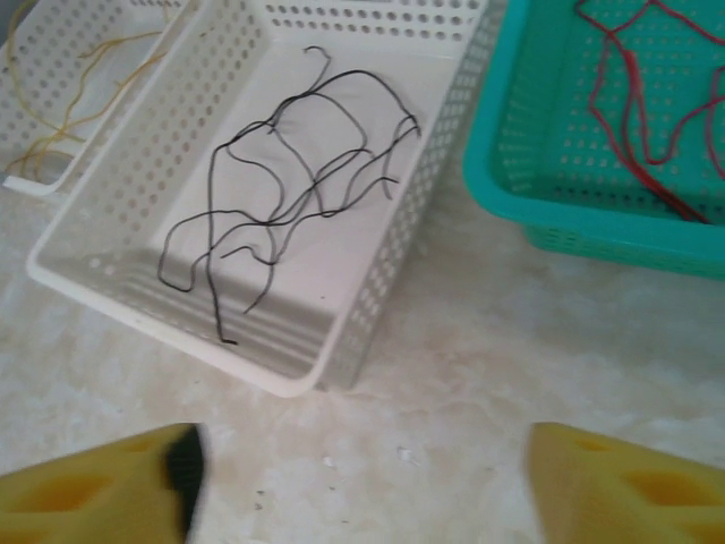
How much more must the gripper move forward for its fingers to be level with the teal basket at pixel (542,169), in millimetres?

264 millimetres.

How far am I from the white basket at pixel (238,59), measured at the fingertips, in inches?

17.7 inches.

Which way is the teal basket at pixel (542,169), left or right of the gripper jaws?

Right.

